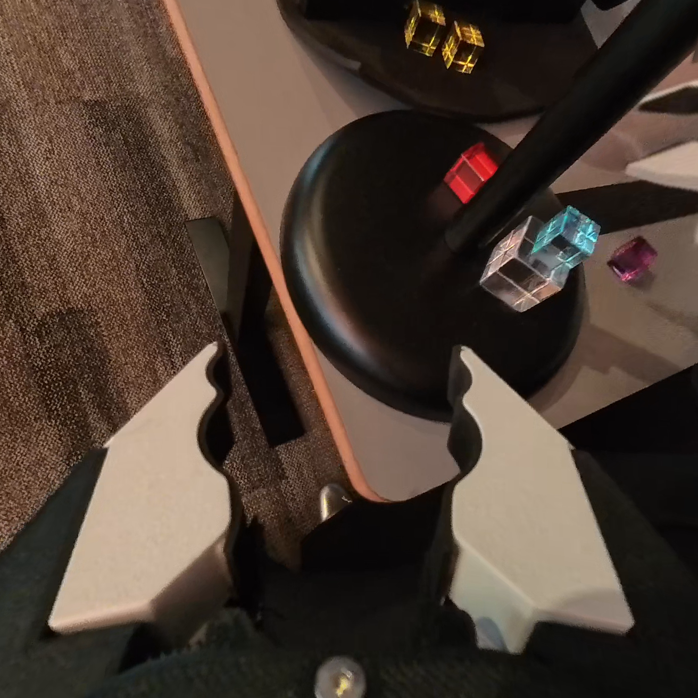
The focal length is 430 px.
Is the point at (326, 538) out past 320 mm from the camera? Reply YES or NO.

YES

What distance is the point at (343, 683) from the camera at? (in mm)

Roughly 48 mm

Depth order question: does the point at (96, 36) come after the point at (471, 354) going away from the camera? Reply YES or NO.

YES

